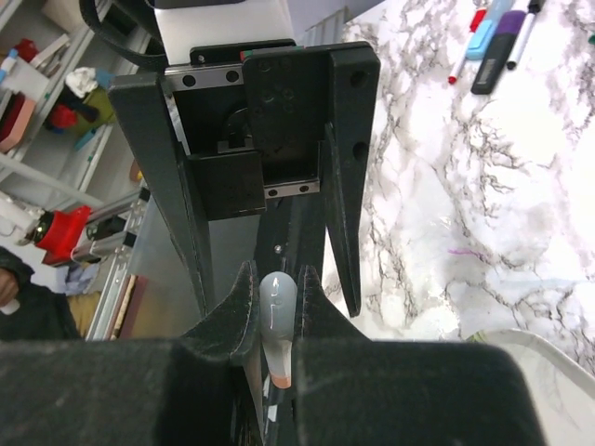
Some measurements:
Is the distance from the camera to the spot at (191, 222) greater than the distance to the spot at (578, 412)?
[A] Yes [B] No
B
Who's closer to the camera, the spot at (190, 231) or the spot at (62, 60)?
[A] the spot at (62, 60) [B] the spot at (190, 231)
B
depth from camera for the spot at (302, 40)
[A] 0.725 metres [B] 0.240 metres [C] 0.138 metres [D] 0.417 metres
A
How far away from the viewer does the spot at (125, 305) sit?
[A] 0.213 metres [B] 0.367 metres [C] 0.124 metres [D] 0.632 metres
D
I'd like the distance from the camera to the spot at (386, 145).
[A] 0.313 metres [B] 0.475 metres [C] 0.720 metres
B
